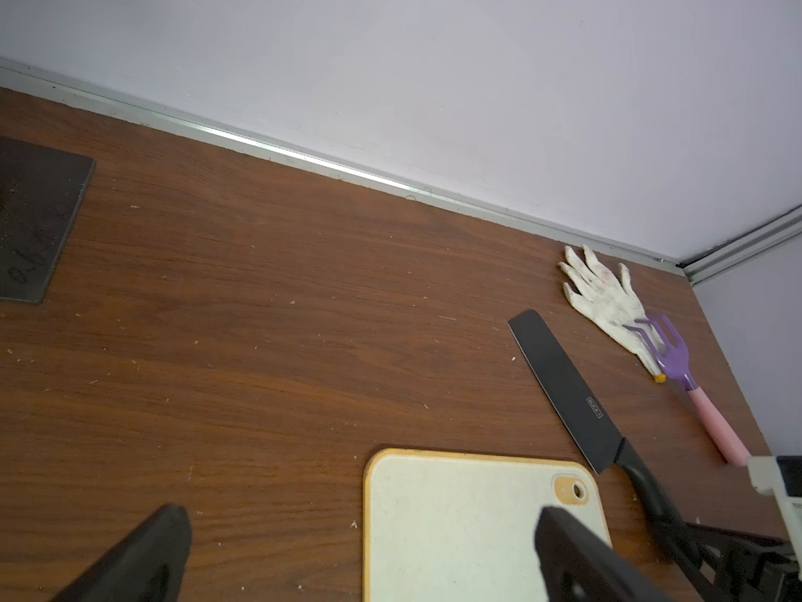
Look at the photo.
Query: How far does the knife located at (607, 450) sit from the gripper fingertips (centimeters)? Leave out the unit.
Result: 41.7
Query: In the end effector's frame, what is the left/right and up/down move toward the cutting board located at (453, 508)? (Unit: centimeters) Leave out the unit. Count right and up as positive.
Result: [7.9, -19.1]
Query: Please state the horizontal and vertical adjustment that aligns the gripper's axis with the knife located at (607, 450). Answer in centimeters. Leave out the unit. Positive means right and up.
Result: [27.5, -22.0]
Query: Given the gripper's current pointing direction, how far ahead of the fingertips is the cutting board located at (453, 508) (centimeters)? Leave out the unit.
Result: 13.7
